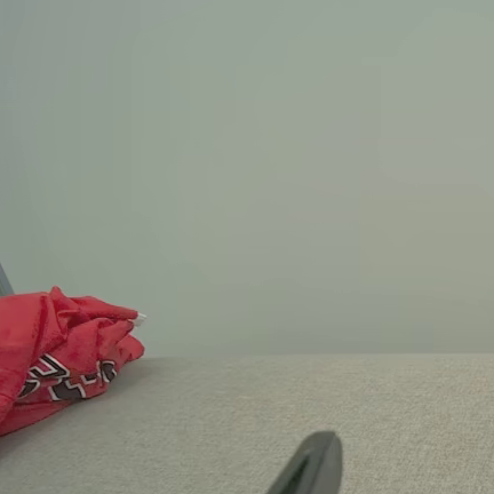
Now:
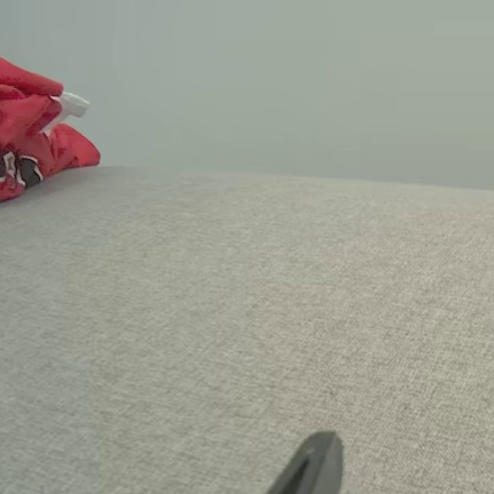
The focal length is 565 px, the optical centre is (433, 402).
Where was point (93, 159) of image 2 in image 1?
[140, 353]
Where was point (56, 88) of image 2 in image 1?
[133, 314]
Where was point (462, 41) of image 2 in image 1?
[409, 239]
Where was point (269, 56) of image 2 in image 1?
[262, 257]
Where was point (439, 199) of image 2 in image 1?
[412, 368]
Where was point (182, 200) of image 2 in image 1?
[235, 385]
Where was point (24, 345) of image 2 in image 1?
out of view
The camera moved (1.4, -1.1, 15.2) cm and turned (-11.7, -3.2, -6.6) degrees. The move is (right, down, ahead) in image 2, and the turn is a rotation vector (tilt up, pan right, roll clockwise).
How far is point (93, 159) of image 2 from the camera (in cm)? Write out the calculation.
Same point in image 1: (140, 353)
Lens distortion: too large to triangulate
Depth ≈ 51.5 cm
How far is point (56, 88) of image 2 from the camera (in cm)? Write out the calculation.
Same point in image 1: (133, 314)
Lens distortion: too large to triangulate
Depth ≈ 37.8 cm
